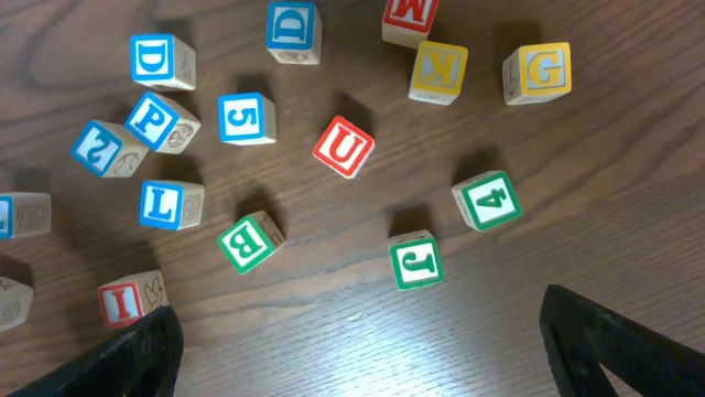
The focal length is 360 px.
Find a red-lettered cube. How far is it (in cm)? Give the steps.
Pixel: (344, 148)
Endpoints: (324, 134), (364, 161)
Span in the image = sqrt((364 - 324)^2 + (161 - 134)^2) = 48 px
True span ≈ 3.1 cm
Depth = focal length * true span / span in the image = 360 * 3.1 / 48 = 23.2 cm
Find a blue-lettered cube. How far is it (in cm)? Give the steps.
Pixel: (162, 125)
Endpoints: (146, 145), (177, 104)
Span in the image = sqrt((177 - 146)^2 + (145 - 104)^2) = 51 px
True span ≈ 3.5 cm
Depth = focal length * true span / span in the image = 360 * 3.5 / 51 = 24.7 cm
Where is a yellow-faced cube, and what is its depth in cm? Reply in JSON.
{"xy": [537, 78], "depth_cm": 21.7}
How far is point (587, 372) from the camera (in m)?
0.081
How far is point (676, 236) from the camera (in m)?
0.243
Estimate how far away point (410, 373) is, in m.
0.264
